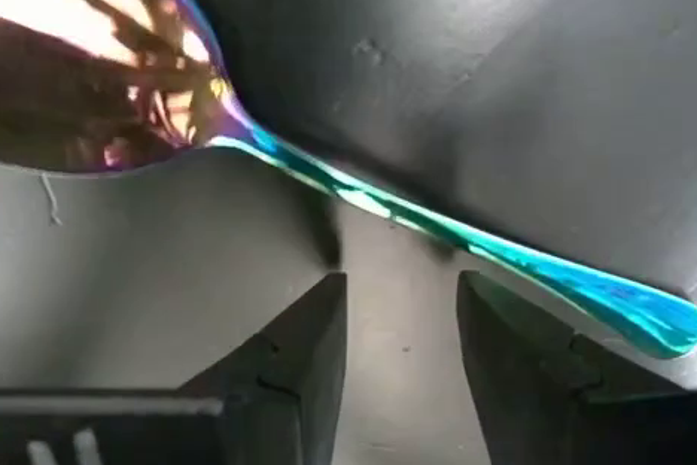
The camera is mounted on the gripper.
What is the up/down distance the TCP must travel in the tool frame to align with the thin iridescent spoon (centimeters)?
up by 4.9 centimetres
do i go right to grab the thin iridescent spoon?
no
